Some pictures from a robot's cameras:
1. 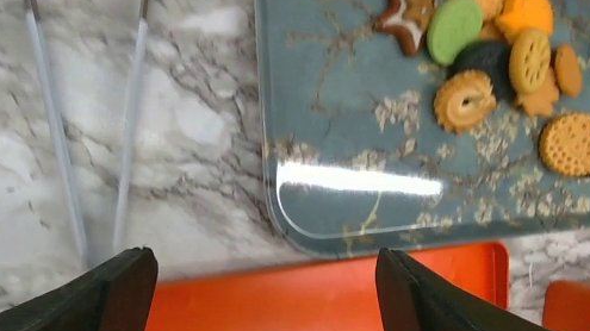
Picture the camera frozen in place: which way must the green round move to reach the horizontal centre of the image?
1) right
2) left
2) left
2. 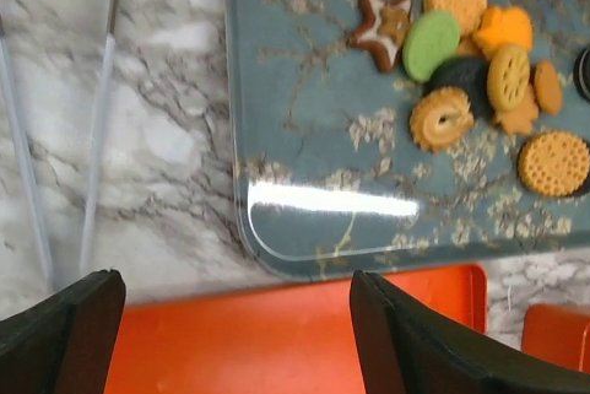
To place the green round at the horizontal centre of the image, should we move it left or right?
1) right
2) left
2) left
